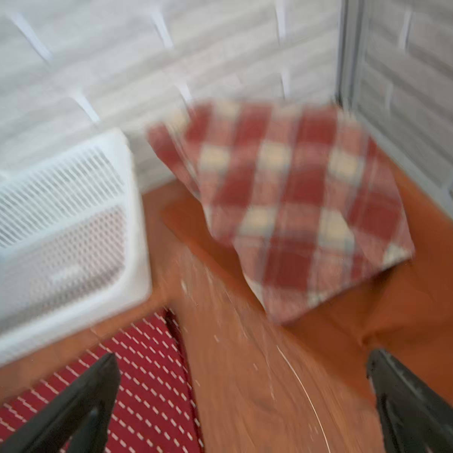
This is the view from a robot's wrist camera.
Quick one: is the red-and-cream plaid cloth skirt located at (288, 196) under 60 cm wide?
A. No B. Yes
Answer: B
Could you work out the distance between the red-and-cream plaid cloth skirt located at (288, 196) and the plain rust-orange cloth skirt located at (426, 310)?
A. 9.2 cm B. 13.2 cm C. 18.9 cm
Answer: C
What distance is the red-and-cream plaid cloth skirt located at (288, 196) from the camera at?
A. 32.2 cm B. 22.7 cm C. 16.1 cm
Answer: A
